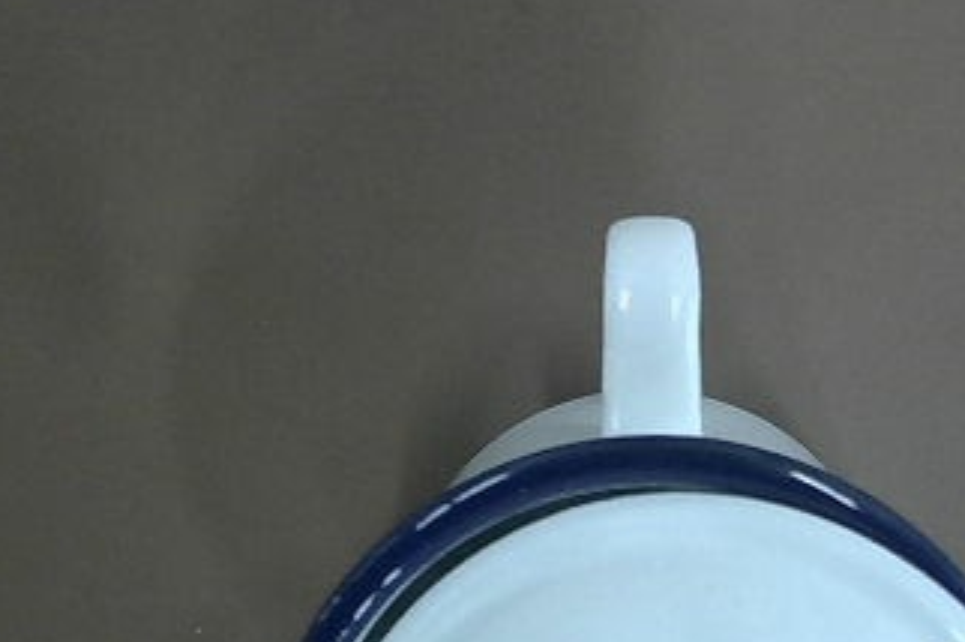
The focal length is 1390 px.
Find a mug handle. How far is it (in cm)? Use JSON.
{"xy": [654, 373], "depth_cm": 20.6}
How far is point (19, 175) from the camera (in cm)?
28.0
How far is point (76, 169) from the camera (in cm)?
28.0
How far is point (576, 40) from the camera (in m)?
0.28
